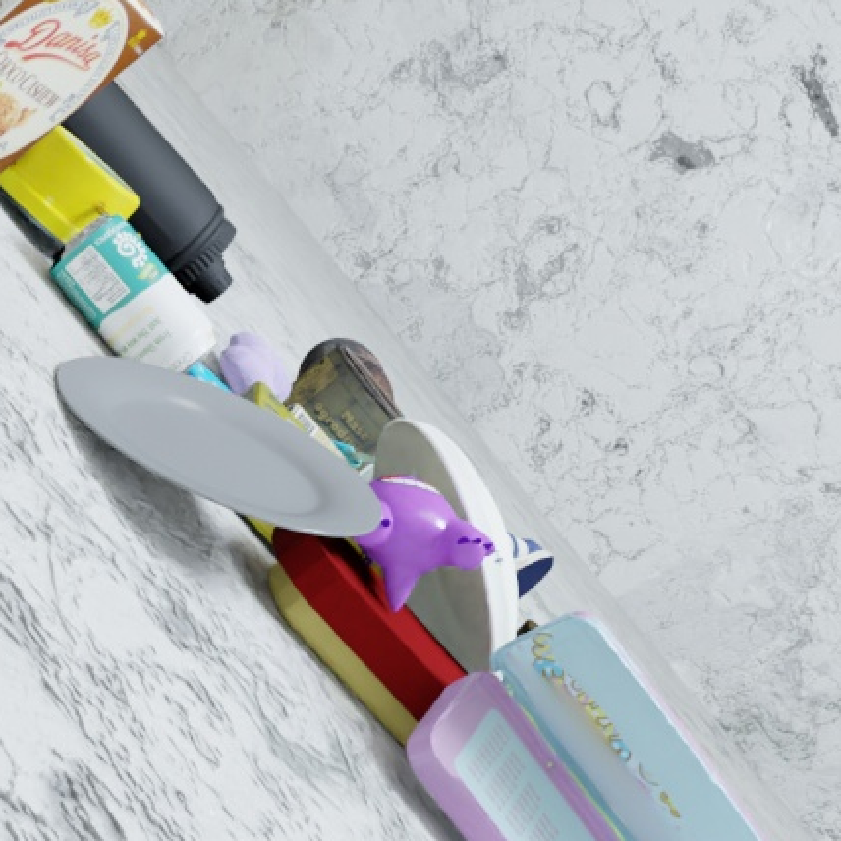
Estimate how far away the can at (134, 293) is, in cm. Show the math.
Edges: (74, 237), (193, 366)
Physical size across the view ≈ 10.3 cm
Size in pixels = √((193 − 74)² + (366 − 237)²) = 176 px
Focal length ≈ 1800 px
Depth = focal length × physical size / size in pixels = 1800 × 10.3 / 176 = 105.3 cm
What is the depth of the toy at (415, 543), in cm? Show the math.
Edges: (370, 482), (493, 553)
Physical size across the view ≈ 7.6 cm
Size in pixels = √((493 − 370)² + (553 − 482)²) = 142 px
Depth = focal length × physical size / size in pixels = 1800 × 7.6 / 142 = 96.3 cm
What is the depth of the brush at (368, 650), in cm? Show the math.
Edges: (273, 537), (432, 706)
Physical size across the view ≈ 12.5 cm
Size in pixels = √((432 − 273)² + (706 − 537)²) = 232 px
Depth = focal length × physical size / size in pixels = 1800 × 12.5 / 232 = 97.0 cm
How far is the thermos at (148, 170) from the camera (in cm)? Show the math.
Edges: (78, 108), (230, 285)
Physical size across the view ≈ 16.2 cm
Size in pixels = √((230 − 78)² + (285 − 108)²) = 233 px
Depth = focal length × physical size / size in pixels = 1800 × 16.2 / 233 = 125.2 cm
